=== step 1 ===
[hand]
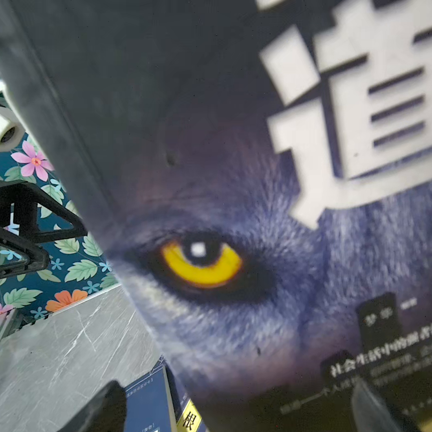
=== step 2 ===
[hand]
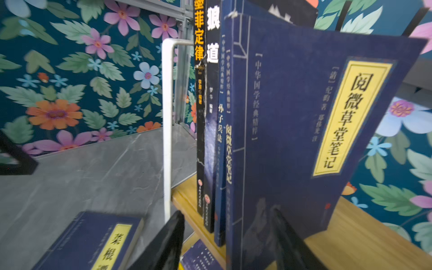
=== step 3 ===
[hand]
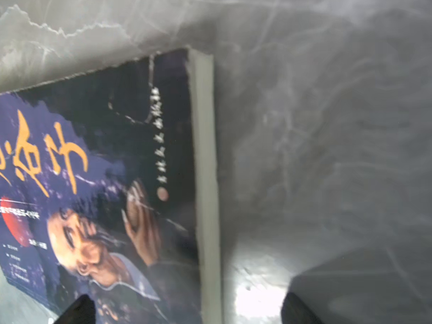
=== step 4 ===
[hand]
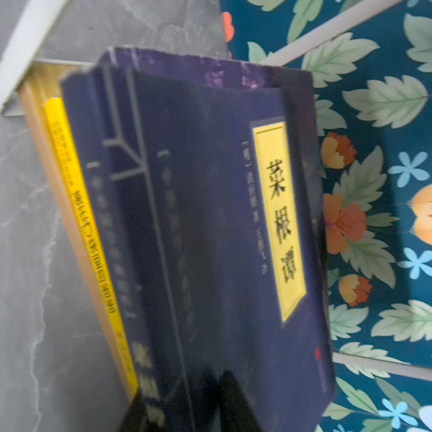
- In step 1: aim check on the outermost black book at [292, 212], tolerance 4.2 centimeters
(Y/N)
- N.
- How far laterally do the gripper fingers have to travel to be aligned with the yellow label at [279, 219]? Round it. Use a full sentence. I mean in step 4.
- Seen from the wrist camera, the yellow label at [279, 219] is offset from the fingertips by 5 centimeters to the right.
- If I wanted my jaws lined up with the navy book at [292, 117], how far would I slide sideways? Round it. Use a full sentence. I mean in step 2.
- Taken left-right from the claw, the navy book at [292, 117] is located 5 centimeters to the right.
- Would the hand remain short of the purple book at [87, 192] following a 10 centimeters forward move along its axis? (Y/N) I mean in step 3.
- N.
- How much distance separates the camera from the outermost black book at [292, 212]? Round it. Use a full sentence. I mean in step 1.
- The distance from the camera to the outermost black book at [292, 212] is 7 centimeters.
